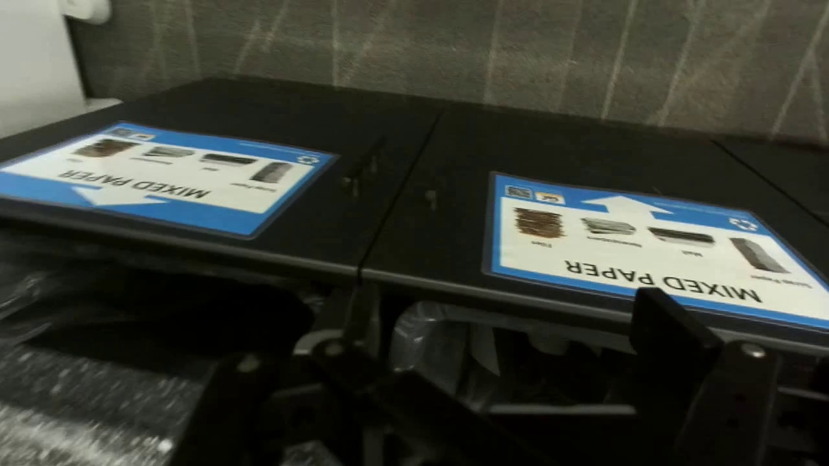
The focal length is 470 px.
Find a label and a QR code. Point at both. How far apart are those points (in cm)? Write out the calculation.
Label: at (194, 180), depth ≈ 46.8 cm
QR code: at (516, 191), depth ≈ 52.3 cm
Gap across the image ≈ 32.9 cm
Depth gap = 52.3 - 46.8 = 5.5 cm
Total distance = √(gap across the image² + depth gap²) = √(32.9² + 5.5²) = 33.4 cm
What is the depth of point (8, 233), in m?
0.389
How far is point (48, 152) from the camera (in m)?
0.496
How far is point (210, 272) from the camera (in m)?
0.378
